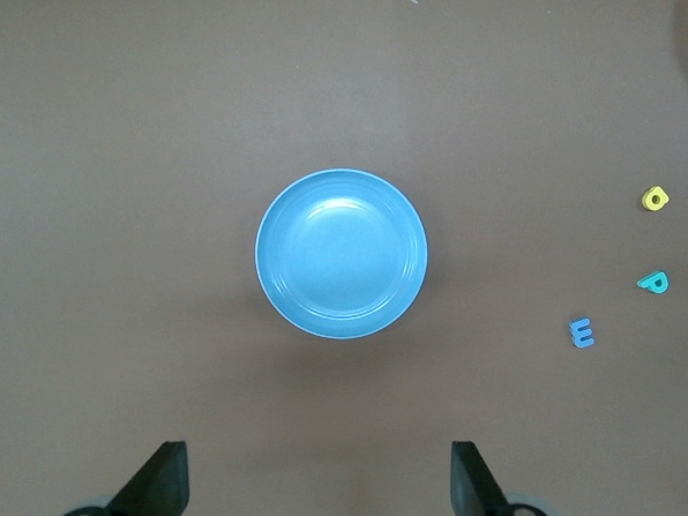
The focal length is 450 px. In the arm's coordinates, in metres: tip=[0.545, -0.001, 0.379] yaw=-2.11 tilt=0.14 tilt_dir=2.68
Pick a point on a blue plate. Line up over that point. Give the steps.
Blue plate: pixel (341, 245)
Spot straight below the gripper: (336, 262)
Gap right in the picture ≈ 0.006 m
Gap up in the picture ≈ 0.021 m
Picture right, in the arm's axes = (cos(yaw), sin(yaw)) = (cos(-2.11), sin(-2.11)) = (-0.513, -0.858)
Picture up, in the arm's axes = (-sin(yaw), cos(yaw)) = (0.858, -0.513)
Move = gap right × picture right + gap up × picture up = 0.006 × (-0.513, -0.858) + 0.021 × (0.858, -0.513) = (0.015, -0.016) m
Goal = tip + move = (0.545, -0.001) + (0.015, -0.016) = (0.560, -0.017) m
Distance to move = √(0.015² + (-0.016)²) = 0.022 m
Lined up to begin with (within 0.02 m)? 0.022 ≥ 0.02, so no
